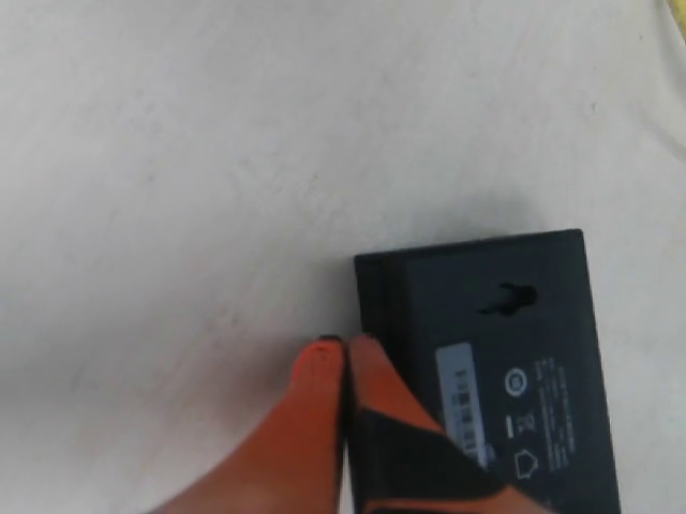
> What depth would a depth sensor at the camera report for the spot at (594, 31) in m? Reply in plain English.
Estimated at 0.163m.
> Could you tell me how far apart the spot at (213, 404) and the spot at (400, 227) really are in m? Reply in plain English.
Just about 0.061m.
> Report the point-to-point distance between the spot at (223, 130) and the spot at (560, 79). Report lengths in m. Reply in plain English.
About 0.101m, straight-line.
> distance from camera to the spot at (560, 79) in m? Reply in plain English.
I'd say 0.157m.
